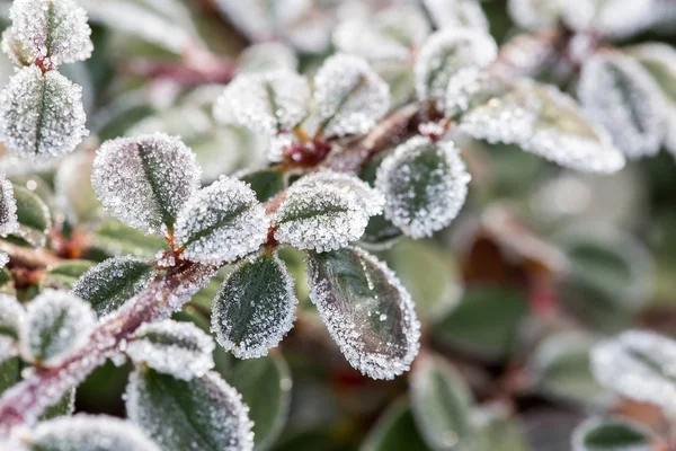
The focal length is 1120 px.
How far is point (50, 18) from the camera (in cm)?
12.6
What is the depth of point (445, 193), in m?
0.136
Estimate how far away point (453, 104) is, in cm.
14.3
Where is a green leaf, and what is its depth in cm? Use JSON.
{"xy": [364, 310], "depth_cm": 12.7}
